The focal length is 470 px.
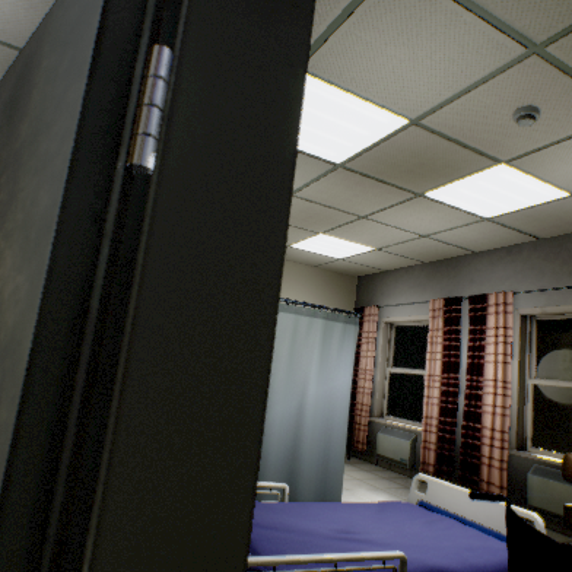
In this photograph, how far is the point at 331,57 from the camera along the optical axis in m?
2.87

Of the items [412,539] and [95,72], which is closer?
[95,72]

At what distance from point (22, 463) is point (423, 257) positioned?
22.9ft

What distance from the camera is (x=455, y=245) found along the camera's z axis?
20.8 feet

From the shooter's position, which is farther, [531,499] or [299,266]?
[299,266]

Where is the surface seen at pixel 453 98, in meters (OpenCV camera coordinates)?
(1.14, -1.27, 3.12)

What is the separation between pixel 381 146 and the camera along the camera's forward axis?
3873 millimetres

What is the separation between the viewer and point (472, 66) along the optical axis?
2.77m

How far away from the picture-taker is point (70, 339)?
638mm

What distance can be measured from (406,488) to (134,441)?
636 cm

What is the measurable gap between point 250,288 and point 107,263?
0.64 ft

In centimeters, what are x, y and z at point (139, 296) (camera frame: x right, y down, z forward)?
(-19, 1, 61)

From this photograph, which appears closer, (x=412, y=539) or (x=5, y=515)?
(x=5, y=515)

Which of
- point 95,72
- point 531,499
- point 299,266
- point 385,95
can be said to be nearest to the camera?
point 95,72

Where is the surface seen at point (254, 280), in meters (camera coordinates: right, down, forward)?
(-0.04, -0.01, 0.68)

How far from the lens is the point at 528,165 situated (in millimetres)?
3856

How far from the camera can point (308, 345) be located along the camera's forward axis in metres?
3.58

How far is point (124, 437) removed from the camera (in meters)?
0.58

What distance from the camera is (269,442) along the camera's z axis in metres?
3.34

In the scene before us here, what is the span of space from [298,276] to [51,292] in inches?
310

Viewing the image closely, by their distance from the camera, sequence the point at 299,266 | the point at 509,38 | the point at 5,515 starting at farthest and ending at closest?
the point at 299,266
the point at 509,38
the point at 5,515

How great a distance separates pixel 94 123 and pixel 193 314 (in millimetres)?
307

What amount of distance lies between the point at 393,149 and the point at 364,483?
4409mm
